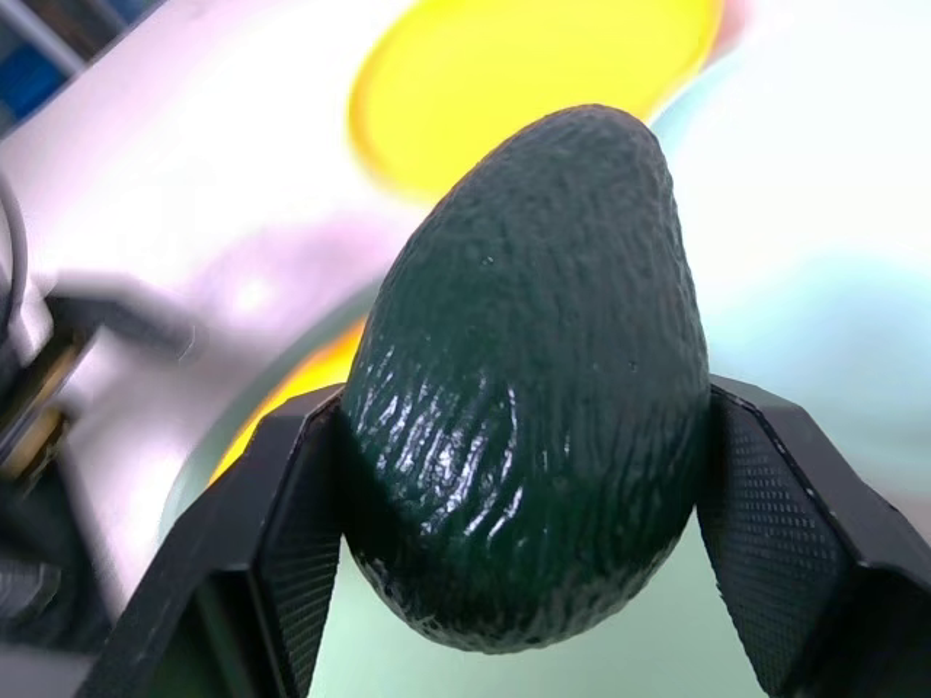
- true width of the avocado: 53 mm.
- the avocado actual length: 78 mm.
